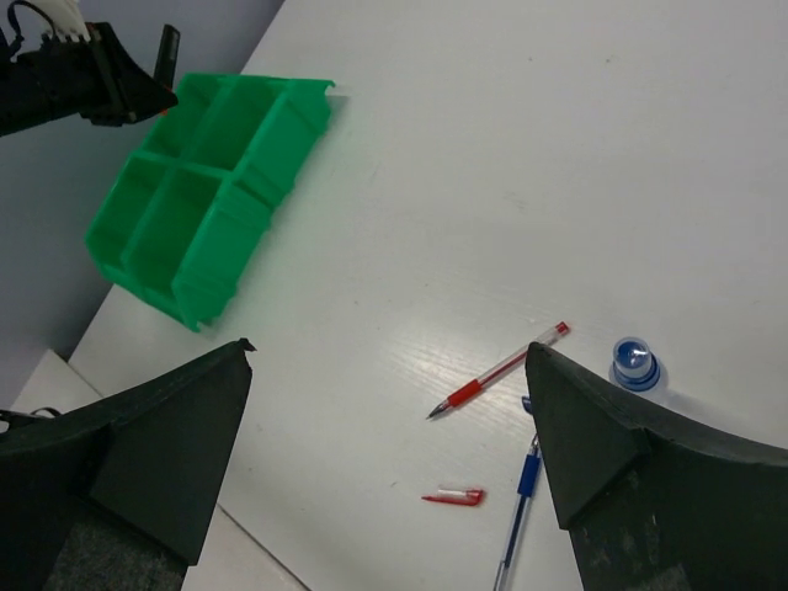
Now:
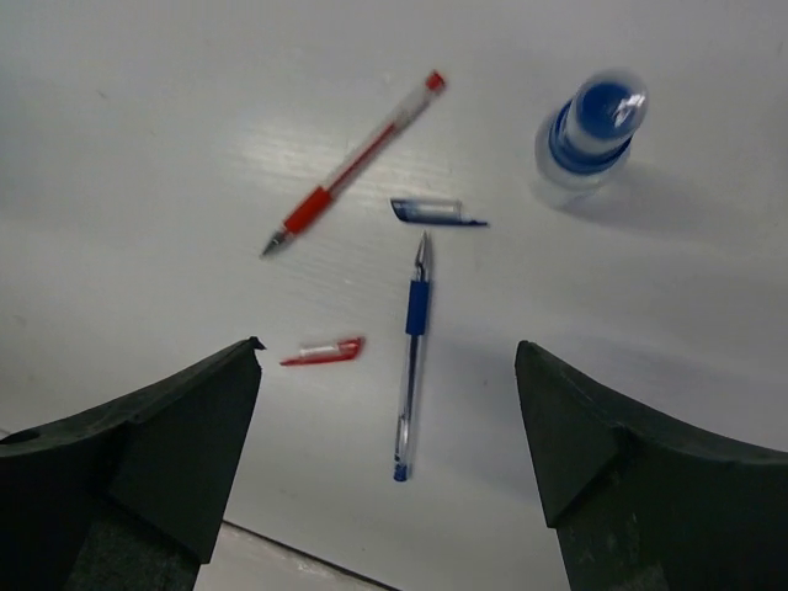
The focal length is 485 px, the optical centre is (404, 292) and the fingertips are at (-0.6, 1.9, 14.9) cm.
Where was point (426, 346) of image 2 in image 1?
[530, 508]
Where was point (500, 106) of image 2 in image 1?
[603, 350]
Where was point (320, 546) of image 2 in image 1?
out of view
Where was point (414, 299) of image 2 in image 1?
[527, 468]
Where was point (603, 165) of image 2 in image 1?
[641, 386]
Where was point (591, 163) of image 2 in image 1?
[632, 383]
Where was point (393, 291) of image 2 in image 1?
[513, 460]
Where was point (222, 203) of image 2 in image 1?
[410, 379]
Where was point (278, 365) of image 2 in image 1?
[420, 498]
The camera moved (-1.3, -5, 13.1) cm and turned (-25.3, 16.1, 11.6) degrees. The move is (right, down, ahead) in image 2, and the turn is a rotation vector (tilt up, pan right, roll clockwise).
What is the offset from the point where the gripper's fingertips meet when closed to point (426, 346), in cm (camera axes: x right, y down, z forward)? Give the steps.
In image 1: (530, 508)
Lens distortion: small
Corrected for the turn = (530, 508) rotated by (25.3, -16.1, -11.6) degrees = (401, 265)
Disparity in y = 265 - 346 = -81 px
Pixels from centre = 265 - 292 = -27 px
Depth = (focal length · move down - pixels from centre · move ahead) / disparity = (485 · (-5) - (-27) · 13.1) / (-81) = (-2425 - (-353.7)) / (-81) = -2071.3 / (-81) = 25.6 cm
Right of the camera = (x - centre x) · depth / focal length = (426 - 404) · 25.6 / 485 = 1.2 cm
Down from the camera = (y - centre y) · depth / focal length = (346 - 292) · 25.6 / 485 = 2.9 cm
Offset = (right, down, depth) - fingertips = (1.2, 2.9, 25.6) - (-0.6, 1.9, 14.9) = (1.8, 1.0, 10.7) cm
Between the fingers? no
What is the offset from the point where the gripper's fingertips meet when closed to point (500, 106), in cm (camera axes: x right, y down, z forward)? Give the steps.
In image 1: (603, 350)
Lens distortion: small
Corrected for the turn = (603, 350) rotated by (25.3, -16.1, -11.6) degrees = (448, 106)
Disparity in x = 448 - 500 = -52 px
Pixels from centre = 448 - 404 = 44 px
Depth = (focal length · move right - pixels from centre · move ahead) / disparity = (485 · (-1.3) - 44 · 13.1) / (-52) = (-630.5 - 576.4) / (-52) = -1206.9 / (-52) = 23.2 cm
Right of the camera = (x - centre x) · depth / focal length = (500 - 404) · 23.2 / 485 = 4.6 cm
Down from the camera = (y - centre y) · depth / focal length = (106 - 292) · 23.2 / 485 = -8.9 cm
Offset = (right, down, depth) - fingertips = (4.6, -8.9, 23.2) - (-0.6, 1.9, 14.9) = (5.2, -10.8, 8.3) cm
Between the fingers? no
